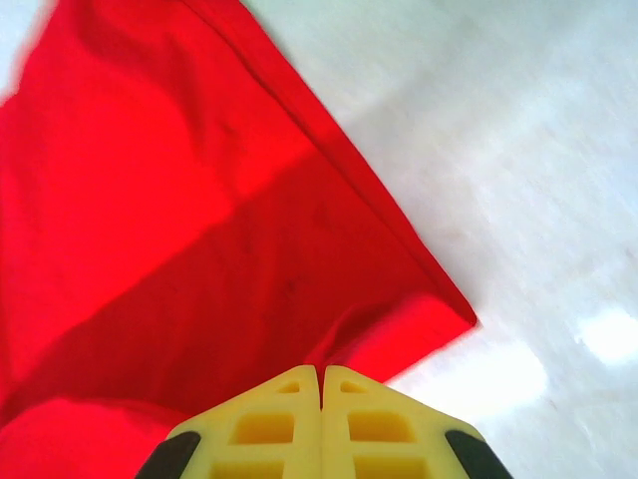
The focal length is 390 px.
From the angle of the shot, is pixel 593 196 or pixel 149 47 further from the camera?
pixel 149 47

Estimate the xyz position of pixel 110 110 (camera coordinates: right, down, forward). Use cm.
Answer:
(-13.5, -8.7, 25.8)

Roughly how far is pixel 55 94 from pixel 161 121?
0.089 metres

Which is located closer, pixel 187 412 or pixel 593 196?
pixel 593 196

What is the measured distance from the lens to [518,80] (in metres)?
0.186

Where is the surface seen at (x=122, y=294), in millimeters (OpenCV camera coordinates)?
(-138, 39, 280)

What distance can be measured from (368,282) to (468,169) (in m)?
0.080

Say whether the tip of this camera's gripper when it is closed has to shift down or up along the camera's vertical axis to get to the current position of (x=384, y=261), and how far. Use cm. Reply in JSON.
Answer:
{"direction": "up", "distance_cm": 2.3}

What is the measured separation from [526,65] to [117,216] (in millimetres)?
262

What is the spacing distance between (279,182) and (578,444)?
0.696 ft

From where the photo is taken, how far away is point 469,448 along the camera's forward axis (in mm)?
58

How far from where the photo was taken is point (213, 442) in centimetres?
6.1

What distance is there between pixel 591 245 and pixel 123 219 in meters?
0.279

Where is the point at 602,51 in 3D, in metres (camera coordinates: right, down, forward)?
(0.129, -0.085, 0.174)

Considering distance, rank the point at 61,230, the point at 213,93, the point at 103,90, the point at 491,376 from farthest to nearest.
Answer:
1. the point at 61,230
2. the point at 103,90
3. the point at 213,93
4. the point at 491,376

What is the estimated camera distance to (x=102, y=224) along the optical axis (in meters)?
0.277

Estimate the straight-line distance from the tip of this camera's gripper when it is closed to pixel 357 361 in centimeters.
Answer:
13.0

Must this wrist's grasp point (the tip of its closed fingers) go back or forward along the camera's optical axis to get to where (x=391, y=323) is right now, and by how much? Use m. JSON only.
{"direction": "forward", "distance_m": 0.119}

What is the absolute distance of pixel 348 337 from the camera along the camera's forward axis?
22.3 cm

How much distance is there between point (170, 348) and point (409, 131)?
0.208 m

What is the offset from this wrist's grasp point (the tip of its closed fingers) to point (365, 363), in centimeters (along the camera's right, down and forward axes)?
(2.7, 3.3, 12.5)

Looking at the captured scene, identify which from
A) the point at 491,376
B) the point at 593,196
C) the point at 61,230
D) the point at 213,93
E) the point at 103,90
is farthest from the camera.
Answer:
the point at 61,230

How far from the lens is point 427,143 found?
0.664ft

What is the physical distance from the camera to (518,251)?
196 mm

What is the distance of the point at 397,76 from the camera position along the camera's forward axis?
0.662ft

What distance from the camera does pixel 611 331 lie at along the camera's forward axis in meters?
0.189

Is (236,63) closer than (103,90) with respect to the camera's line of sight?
Yes
